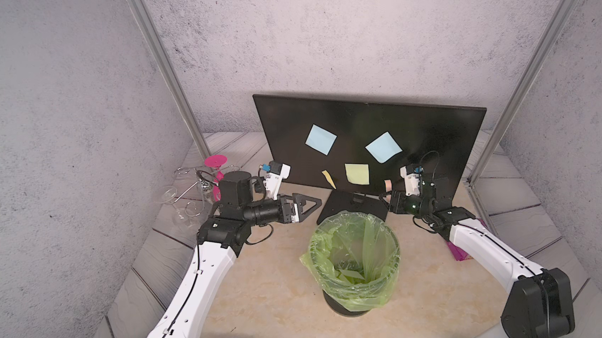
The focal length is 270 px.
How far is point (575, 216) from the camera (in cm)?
74.8
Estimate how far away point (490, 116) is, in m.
1.024
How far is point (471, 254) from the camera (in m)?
0.565
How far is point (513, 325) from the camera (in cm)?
46.7
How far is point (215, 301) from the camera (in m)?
0.429
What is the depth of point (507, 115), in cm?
99.2
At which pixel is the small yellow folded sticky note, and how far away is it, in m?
(326, 175), 0.920 m
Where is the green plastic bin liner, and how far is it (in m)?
(354, 257), 0.875 m
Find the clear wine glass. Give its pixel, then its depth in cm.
(192, 208), 77.9 cm
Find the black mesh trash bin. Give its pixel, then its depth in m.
(346, 313), 0.850 m
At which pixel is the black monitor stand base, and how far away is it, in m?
(340, 201), 1.141 m
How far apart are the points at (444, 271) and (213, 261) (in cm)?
78.7
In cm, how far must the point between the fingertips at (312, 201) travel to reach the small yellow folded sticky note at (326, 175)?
25.0
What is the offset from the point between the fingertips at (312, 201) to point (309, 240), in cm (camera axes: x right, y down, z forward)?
-1.2, 10.5, 3.2
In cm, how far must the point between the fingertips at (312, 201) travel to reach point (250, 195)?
16.9
